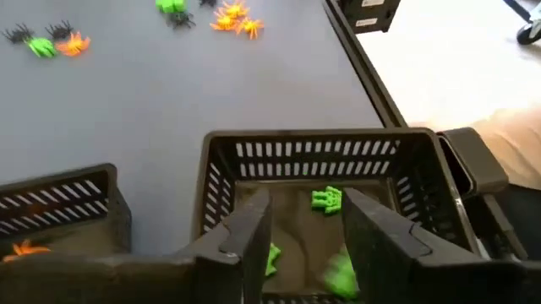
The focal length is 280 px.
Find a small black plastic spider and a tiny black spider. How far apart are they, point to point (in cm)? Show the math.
Small black plastic spider: at (59, 30), depth ≈ 31.6 cm
Tiny black spider: at (179, 18), depth ≈ 33.1 cm
Offset in the image plane ≈ 13.7 cm
Depth offset = 33.1 − 31.6 = 1.5 cm
Distance = √(offset in the image plane² + depth offset²) = √(13.7² + 1.5²) = 13.8 cm
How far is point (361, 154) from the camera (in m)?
0.198
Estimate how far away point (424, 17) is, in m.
1.457
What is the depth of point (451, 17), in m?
1.456
